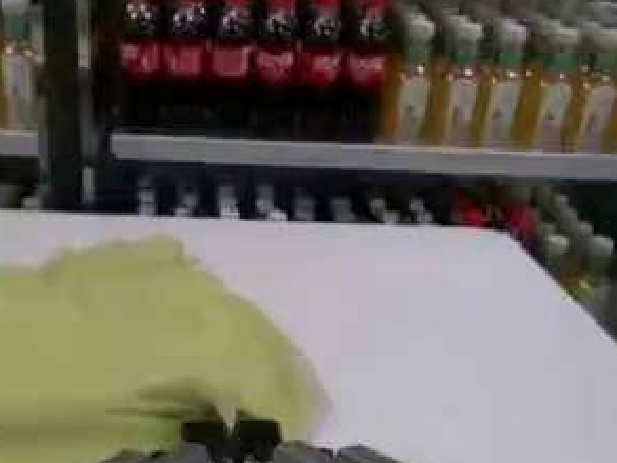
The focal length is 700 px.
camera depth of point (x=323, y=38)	110.5 cm.
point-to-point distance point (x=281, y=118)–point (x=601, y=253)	59.5 cm.
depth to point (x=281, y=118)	114.7 cm.
